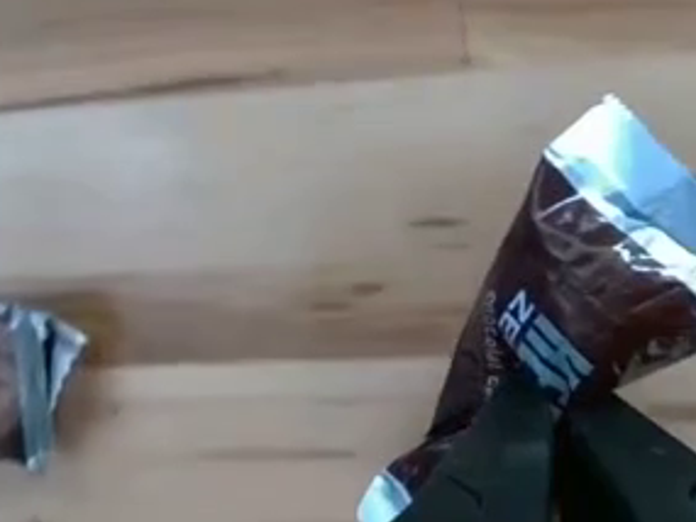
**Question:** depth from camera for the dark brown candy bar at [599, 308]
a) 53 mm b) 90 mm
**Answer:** b

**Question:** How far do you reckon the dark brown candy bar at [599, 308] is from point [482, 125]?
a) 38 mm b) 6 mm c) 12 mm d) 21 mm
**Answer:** a

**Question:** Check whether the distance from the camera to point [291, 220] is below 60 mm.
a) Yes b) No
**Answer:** b

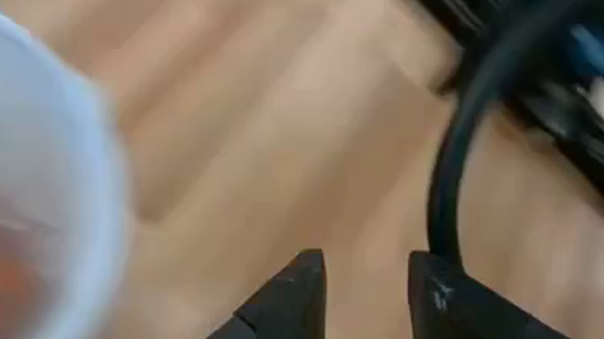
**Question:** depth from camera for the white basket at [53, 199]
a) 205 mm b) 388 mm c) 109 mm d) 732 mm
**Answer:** a

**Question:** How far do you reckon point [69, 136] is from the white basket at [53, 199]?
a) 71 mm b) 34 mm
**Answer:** b

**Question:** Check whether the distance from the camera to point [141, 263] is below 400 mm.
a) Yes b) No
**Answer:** a

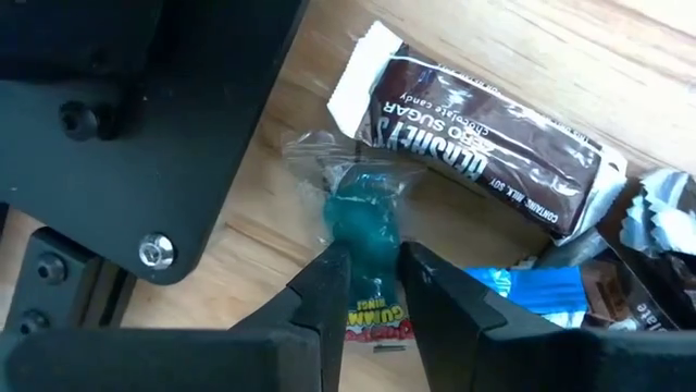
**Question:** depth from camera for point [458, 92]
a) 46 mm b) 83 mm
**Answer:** b

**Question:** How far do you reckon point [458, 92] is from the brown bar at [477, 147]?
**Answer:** 14 mm

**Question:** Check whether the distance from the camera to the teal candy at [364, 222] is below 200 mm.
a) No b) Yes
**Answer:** b

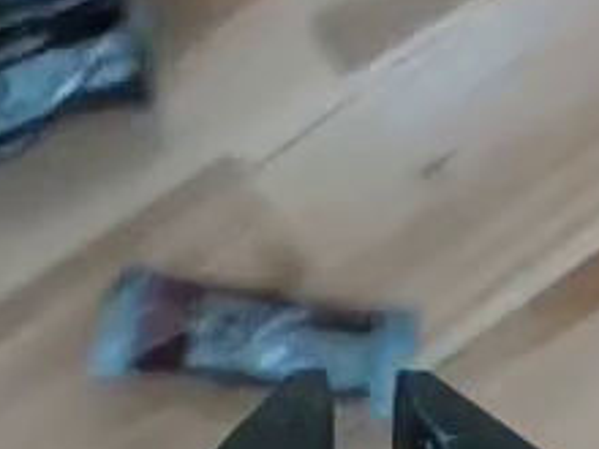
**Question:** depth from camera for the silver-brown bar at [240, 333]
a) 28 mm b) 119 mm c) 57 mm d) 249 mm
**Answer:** d

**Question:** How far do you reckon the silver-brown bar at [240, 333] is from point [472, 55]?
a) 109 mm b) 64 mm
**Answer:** a

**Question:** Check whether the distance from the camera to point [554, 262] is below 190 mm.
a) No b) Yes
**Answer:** a

